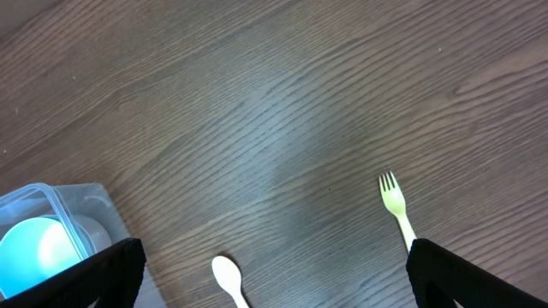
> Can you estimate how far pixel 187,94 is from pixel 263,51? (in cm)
Approx. 11.8 centimetres.
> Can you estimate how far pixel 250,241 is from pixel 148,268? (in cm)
Approx. 15.0 centimetres.
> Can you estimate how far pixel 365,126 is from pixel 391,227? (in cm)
Approx. 13.5 centimetres.
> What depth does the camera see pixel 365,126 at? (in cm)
Approx. 35.9 centimetres.
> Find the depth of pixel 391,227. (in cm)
Approx. 35.8 centimetres.
